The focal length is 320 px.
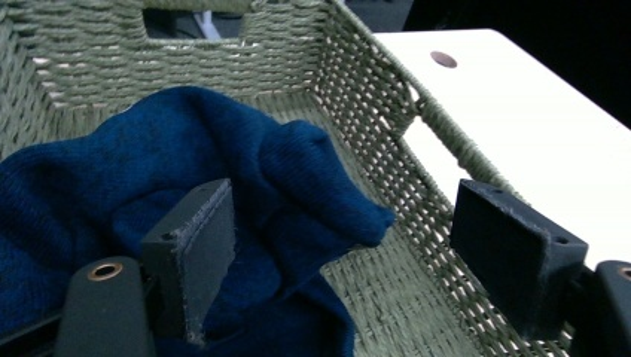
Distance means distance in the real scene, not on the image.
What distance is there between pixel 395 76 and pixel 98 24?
232 millimetres

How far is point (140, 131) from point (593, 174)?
0.55 m

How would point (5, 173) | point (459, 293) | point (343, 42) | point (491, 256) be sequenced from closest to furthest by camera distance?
1. point (491, 256)
2. point (5, 173)
3. point (459, 293)
4. point (343, 42)

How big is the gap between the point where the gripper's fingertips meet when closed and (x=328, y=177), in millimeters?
23

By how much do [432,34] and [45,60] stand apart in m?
0.58

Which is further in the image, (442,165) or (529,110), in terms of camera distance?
(529,110)

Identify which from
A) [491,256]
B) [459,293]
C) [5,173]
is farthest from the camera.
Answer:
[459,293]

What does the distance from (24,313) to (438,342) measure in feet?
0.81

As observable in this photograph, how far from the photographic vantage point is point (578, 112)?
0.55 meters

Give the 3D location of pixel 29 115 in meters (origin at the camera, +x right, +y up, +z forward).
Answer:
(-0.197, 0.044, 0.221)

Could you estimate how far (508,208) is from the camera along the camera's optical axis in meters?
0.08

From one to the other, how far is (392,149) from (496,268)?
20.5 cm

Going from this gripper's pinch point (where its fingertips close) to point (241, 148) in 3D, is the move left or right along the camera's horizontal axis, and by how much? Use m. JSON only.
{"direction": "left", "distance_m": 0.041}

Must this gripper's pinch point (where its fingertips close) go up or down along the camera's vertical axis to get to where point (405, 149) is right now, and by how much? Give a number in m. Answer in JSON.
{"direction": "up", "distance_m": 0.032}

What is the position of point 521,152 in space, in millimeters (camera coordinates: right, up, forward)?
(278, 36, 434)

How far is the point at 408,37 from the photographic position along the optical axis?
56.8 cm

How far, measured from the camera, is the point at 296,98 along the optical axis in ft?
1.23

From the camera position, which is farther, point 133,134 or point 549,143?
point 549,143

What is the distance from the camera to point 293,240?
150 mm

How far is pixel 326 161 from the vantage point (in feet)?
0.44

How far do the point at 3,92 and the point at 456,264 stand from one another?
1.051 feet

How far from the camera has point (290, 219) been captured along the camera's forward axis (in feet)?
0.48

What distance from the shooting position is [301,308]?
22.6 centimetres

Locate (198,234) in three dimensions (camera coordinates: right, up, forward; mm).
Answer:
(-27, -13, 75)

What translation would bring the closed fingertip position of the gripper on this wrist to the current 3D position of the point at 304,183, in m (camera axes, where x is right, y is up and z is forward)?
(-0.014, 0.005, 0.020)

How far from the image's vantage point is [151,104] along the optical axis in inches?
5.95

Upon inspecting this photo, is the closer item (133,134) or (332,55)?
(133,134)
